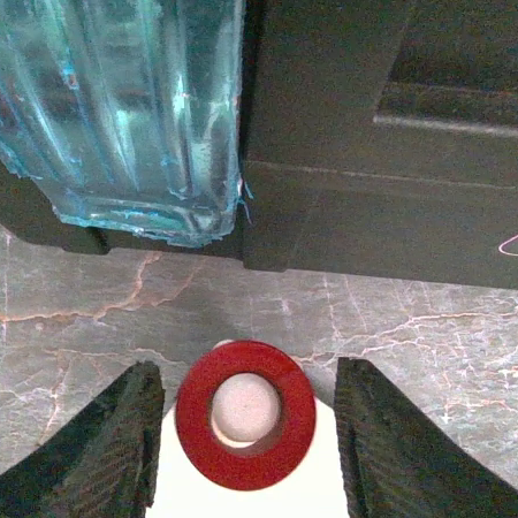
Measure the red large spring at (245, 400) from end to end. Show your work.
Real size ≈ 2.9 cm
Edges: (245, 341), (245, 489)
Size in pixels = 489 - 341 = 148 px
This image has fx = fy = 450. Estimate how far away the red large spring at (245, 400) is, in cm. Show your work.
Depth = focal length × real size / size in pixels = 450 × 2.9 / 148 = 8.8 cm
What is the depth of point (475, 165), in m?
0.08
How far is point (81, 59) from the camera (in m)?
0.07
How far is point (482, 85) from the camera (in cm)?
7.8
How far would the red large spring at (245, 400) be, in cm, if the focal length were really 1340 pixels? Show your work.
Depth = focal length × real size / size in pixels = 1340 × 2.9 / 148 = 26.3 cm
